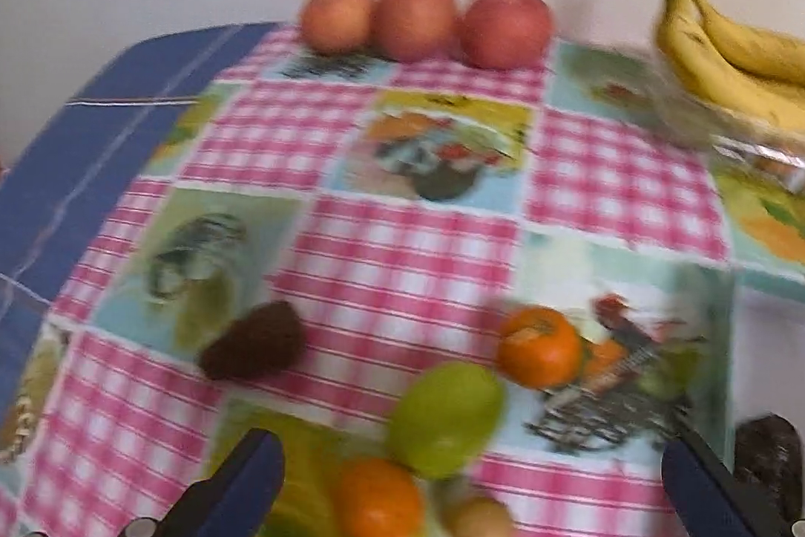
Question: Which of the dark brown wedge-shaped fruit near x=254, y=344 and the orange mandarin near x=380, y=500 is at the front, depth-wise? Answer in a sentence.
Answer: The orange mandarin is in front.

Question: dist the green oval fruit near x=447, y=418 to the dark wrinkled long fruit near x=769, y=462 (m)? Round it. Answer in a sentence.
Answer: They're about 0.13 m apart.

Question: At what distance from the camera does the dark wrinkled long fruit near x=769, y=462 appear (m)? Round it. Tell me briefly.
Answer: 0.15 m.

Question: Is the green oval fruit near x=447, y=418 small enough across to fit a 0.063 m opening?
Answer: Yes

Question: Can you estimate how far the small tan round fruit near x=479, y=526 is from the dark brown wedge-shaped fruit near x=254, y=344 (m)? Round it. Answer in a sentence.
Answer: I get 0.12 m.

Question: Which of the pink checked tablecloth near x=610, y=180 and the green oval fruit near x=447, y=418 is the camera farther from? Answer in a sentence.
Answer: The pink checked tablecloth is further away.

